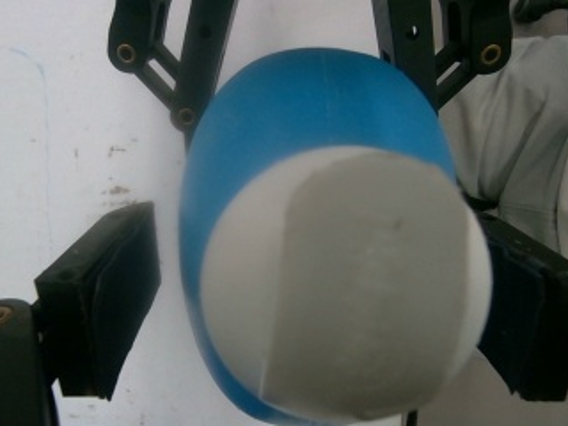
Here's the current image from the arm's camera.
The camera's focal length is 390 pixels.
Q1. How far does the surface at column 77, row 48 lie from the point of view of this shot? In mm, please. Return JSON.
A1. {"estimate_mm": 304}

Q2. the depth at the surface at column 556, row 146? In mm, please. Return JSON.
A2. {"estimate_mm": 409}

Q3. Estimate how far the surface at column 556, row 146 lies from the surface at column 506, row 364 in the physical scene. In mm, please. Return JSON.
A3. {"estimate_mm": 397}

